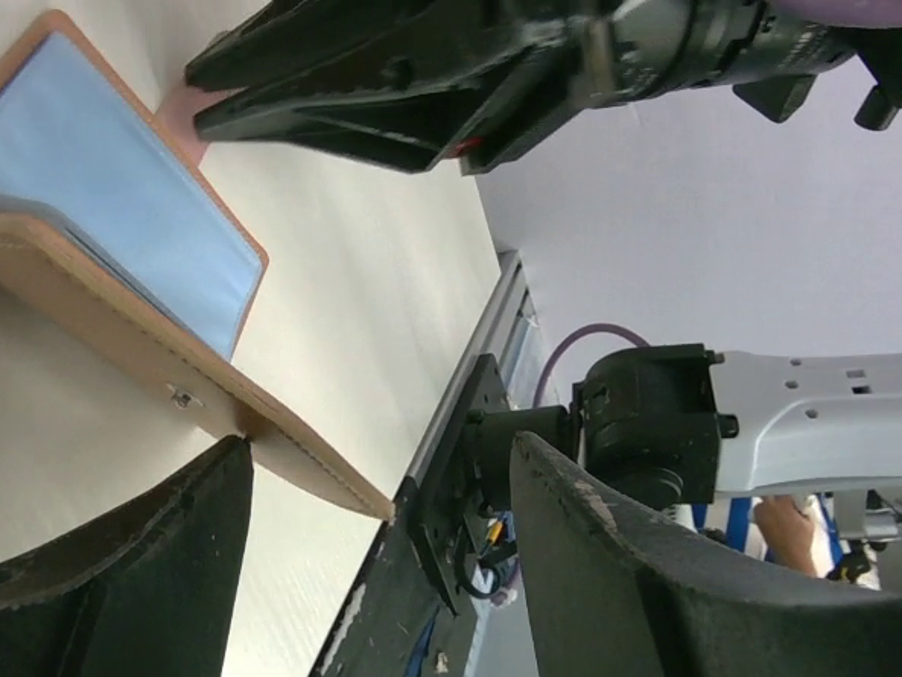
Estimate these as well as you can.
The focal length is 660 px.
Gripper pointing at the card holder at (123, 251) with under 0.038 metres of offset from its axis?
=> No
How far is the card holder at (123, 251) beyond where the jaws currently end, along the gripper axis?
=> 60 millimetres
